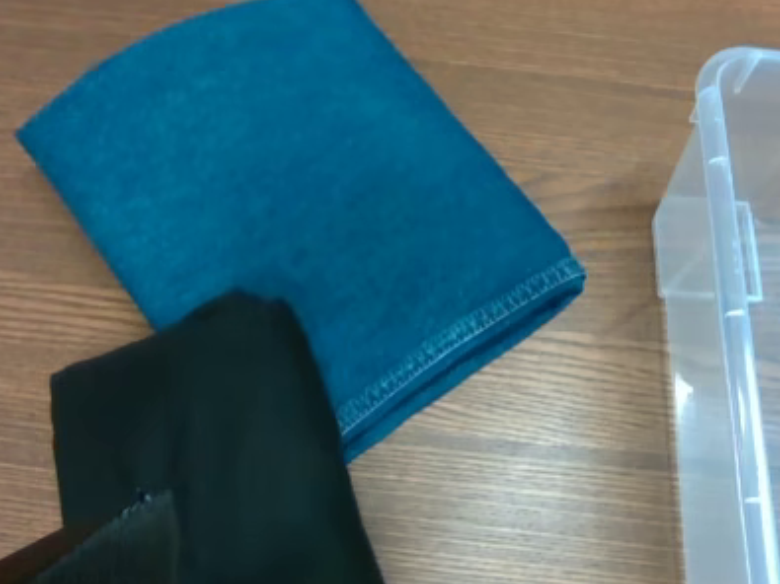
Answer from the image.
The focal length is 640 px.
[request] Which horizontal side of the blue cloth seen at (255, 154) does the robot's hand occupy in the photo? Answer in JSON.
[reply] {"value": "right"}
[request] Are the jaws located right of the black cloth seen at (190, 415) in this frame? Answer in JSON.
[reply] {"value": true}
[request] Assess: does a 20 centimeters forward motion of the gripper take the fingertips past the blue cloth seen at (255, 154)? Answer in JSON.
[reply] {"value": false}
[request] To land on the black cloth seen at (190, 415), should the blue cloth seen at (255, 154) move up or down on screen? Answer in JSON.
[reply] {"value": "down"}
